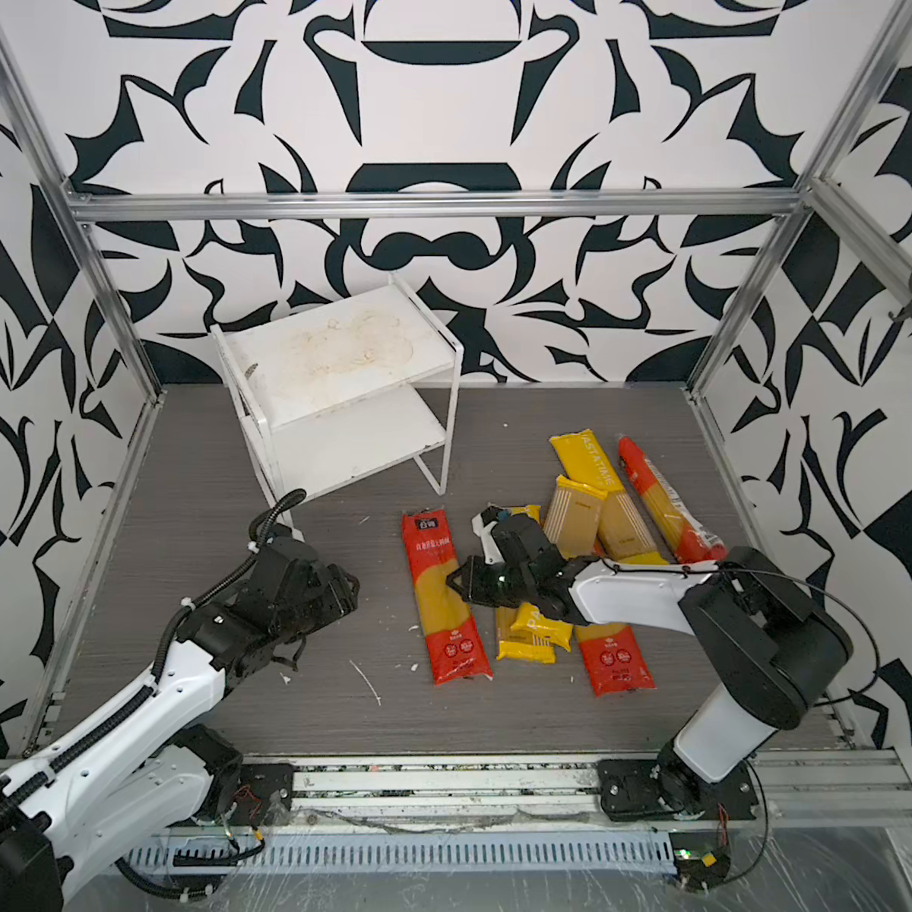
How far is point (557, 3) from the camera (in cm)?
76.2
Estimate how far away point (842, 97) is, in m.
0.85
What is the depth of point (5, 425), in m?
0.83
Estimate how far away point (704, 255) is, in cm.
104.5
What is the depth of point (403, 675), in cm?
86.1
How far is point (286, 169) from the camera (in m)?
0.93
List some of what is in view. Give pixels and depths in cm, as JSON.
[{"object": "white slotted cable duct", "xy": [345, 849], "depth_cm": 72.1}]
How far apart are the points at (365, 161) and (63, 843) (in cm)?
92.4
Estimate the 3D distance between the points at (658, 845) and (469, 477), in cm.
61.2
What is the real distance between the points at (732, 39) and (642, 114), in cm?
13.3
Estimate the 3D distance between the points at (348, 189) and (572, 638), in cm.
80.1
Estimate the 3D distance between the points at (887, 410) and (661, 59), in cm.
58.7
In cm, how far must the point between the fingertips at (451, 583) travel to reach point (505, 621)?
10.3
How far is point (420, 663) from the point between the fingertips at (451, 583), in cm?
13.6
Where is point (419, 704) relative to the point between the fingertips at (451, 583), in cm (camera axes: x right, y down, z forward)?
-5.5, 15.3, -9.7
